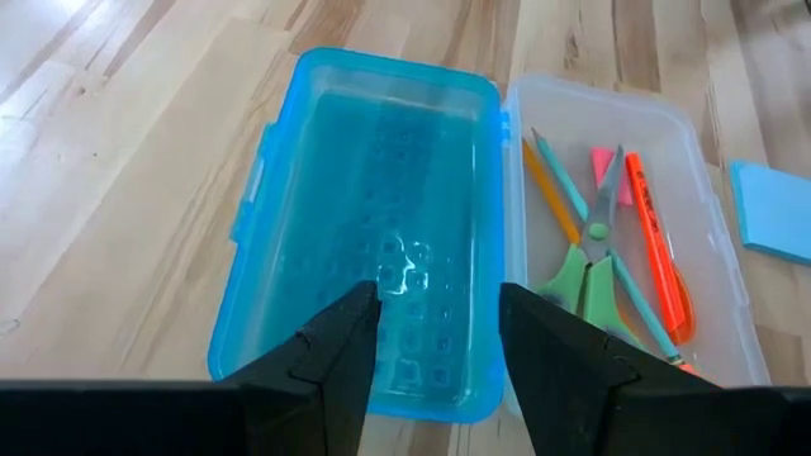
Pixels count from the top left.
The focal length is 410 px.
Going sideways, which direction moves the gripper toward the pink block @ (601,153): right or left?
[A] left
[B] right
[B] right
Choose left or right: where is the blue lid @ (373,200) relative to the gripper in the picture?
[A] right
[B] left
[B] left
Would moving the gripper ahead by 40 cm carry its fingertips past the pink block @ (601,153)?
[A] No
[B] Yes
[B] Yes
